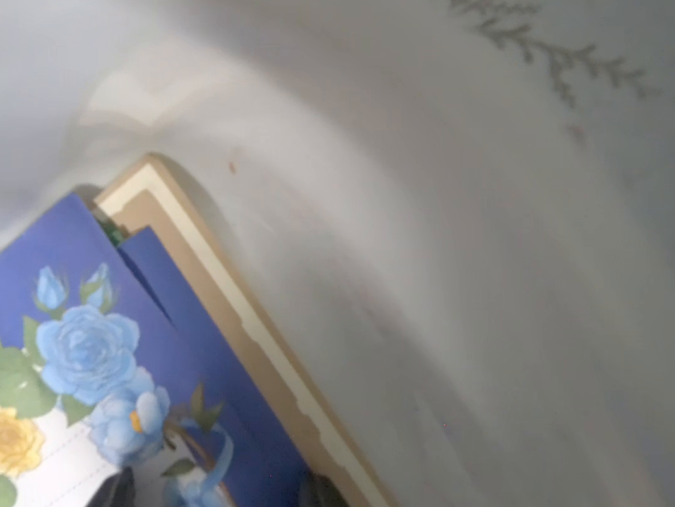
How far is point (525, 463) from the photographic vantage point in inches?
4.20

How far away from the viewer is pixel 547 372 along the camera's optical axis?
0.347ft

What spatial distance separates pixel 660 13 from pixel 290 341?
0.304 feet

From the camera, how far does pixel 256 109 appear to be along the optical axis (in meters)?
0.086

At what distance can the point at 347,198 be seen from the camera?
0.093 metres

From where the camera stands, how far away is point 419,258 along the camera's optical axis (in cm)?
9.7

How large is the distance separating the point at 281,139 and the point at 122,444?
6.9 cm

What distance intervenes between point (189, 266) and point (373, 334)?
0.042 m

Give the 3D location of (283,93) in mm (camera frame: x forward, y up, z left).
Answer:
(87, 31, 12)

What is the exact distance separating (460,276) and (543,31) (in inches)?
1.86

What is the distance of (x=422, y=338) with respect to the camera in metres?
0.099

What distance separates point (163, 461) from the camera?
84 millimetres

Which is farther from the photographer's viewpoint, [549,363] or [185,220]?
[549,363]

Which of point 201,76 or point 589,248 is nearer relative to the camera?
point 201,76

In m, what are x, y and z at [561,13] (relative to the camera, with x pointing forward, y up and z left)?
(0.098, 0.044, -0.041)

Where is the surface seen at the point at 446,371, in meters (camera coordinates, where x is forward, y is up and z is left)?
(0.101, -0.024, -0.022)

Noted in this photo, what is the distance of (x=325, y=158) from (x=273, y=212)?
0.58 inches

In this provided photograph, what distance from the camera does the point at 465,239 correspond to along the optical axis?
99 millimetres

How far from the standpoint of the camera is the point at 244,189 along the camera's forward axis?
88 mm

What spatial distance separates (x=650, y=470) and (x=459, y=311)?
0.173ft
